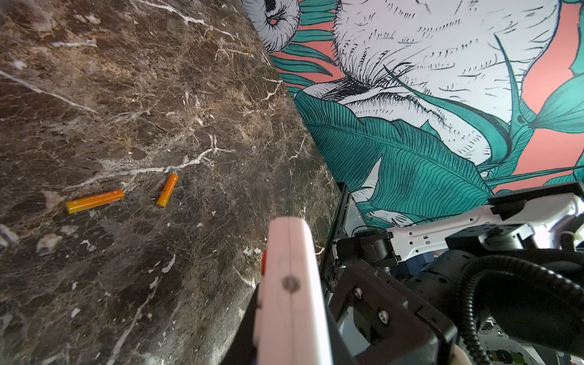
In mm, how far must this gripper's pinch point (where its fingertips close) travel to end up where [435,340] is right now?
94

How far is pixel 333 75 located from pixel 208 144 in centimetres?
49.4

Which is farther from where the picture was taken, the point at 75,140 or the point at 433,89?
the point at 433,89

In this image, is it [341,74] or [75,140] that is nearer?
[75,140]

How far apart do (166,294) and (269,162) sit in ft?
0.961

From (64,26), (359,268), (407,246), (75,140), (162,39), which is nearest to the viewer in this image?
(359,268)

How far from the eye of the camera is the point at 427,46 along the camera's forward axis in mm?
541

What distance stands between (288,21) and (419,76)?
423 millimetres

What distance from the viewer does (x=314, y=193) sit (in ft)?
1.897

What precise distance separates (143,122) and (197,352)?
0.887 ft

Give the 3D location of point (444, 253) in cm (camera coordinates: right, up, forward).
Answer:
(17.3, -7.9, 22.3)

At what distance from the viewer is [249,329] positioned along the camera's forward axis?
6.6 cm

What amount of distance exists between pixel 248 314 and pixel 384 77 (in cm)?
69.5

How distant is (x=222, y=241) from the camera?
0.999 feet

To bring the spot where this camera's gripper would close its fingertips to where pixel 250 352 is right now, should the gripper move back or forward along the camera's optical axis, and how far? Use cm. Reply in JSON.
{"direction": "back", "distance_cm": 3.4}

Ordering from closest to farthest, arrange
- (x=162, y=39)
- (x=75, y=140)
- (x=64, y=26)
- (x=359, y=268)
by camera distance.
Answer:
1. (x=359, y=268)
2. (x=75, y=140)
3. (x=64, y=26)
4. (x=162, y=39)

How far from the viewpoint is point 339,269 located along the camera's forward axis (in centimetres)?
52.7

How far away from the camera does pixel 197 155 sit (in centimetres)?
31.9

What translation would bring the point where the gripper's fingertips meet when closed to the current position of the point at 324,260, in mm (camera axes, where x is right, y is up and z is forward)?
(95, -143, 410)

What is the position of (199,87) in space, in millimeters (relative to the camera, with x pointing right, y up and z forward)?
(-154, 147, 366)

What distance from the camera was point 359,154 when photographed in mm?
732

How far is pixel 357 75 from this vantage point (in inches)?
24.90

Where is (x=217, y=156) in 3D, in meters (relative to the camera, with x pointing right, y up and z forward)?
(-0.116, 0.031, 0.347)

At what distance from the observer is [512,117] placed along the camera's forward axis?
0.535 meters

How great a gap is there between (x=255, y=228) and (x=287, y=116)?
0.347 m

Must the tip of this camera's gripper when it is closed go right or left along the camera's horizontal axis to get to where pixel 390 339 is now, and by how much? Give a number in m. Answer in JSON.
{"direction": "right", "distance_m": 0.063}
